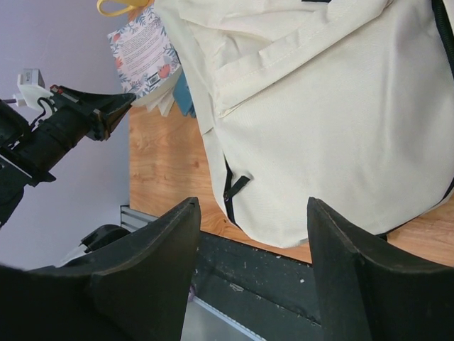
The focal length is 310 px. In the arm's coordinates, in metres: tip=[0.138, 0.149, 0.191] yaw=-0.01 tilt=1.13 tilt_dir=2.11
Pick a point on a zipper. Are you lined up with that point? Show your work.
Zipper: at (440, 14)
Where the gripper would land, going straight down: (369, 191)
Offset right in the picture ≈ 0.045 m
Offset up in the picture ≈ 0.124 m
Picture right, in the arm's axes = (cos(yaw), sin(yaw)) = (cos(-0.01), sin(-0.01)) = (1.000, -0.010)
Picture up, in the arm's axes = (-sin(yaw), cos(yaw)) = (0.010, 1.000)
Move = offset right × picture right + offset up × picture up = 0.045 × (1.000, -0.010) + 0.124 × (0.010, 1.000) = (0.046, 0.124) m
New position = tip + move = (0.138, 0.149) + (0.046, 0.124) = (0.184, 0.273) m
Distance to move = √(0.046² + 0.124²) = 0.132 m
Lined up (within 0.02 m)? 0.132 ≥ 0.02, so no
